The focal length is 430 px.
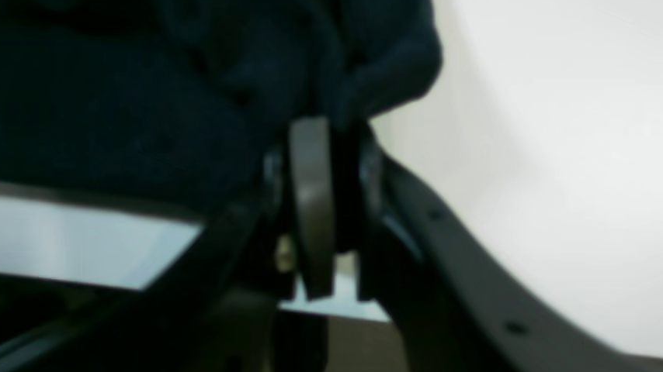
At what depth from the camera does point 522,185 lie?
0.419ft

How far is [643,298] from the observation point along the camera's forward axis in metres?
0.12

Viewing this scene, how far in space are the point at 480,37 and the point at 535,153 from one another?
38 mm

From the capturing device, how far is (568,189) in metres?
0.12

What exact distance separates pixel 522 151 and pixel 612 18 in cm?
4.4

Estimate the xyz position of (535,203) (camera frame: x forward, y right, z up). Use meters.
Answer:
(0.128, 0.062, -0.005)

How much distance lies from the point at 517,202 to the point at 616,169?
29mm

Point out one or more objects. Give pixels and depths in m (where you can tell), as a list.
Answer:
- table (616, 137): 0.122 m
- t-shirt (74, 58)

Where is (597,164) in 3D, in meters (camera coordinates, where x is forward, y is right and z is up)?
(0.123, 0.078, 0.006)

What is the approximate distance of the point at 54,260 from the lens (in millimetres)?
167

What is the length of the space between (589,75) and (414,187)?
7.3 centimetres

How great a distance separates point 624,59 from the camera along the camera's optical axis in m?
0.12

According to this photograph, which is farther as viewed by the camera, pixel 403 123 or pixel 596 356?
pixel 403 123

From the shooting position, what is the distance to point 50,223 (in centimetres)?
16.4

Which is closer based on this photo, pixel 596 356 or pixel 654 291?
pixel 596 356

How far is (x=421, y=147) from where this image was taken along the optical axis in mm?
131

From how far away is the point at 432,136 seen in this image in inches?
5.14

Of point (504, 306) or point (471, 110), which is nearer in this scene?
point (504, 306)
